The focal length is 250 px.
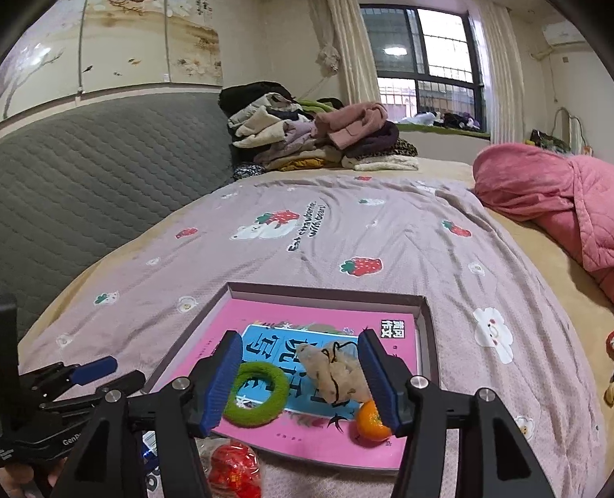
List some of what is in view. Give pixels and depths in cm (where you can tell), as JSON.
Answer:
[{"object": "small orange", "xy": [371, 424], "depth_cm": 15.8}, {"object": "pink quilt", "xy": [555, 208]}, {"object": "beige pouch", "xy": [336, 375], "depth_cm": 17.3}, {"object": "green fuzzy ring", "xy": [256, 394]}, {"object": "shallow box", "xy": [328, 294], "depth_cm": 34.1}, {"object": "red wrapped snack", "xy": [235, 471], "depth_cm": 11.5}]

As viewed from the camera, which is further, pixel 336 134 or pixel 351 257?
pixel 336 134

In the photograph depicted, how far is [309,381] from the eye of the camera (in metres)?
0.235

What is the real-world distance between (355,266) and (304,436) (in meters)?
0.302

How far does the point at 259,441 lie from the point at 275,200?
0.682 metres

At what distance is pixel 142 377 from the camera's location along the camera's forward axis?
0.162 meters

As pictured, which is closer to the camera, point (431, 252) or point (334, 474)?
point (334, 474)

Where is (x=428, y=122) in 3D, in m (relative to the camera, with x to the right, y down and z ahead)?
(1.417, -1.512, 2.339)

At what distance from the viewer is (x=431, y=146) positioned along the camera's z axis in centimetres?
232.0

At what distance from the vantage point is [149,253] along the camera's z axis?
0.560 meters

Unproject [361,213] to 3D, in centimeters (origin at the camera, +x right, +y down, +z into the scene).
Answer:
(13.7, -9.0, 61.0)

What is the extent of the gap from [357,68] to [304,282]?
249.9cm

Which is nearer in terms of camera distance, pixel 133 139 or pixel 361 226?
pixel 361 226

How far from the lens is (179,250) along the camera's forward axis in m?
0.553

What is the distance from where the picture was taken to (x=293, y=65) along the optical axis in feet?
7.293

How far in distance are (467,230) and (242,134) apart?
1.192 meters

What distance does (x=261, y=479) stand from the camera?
0.389ft

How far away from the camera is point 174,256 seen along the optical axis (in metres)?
0.529
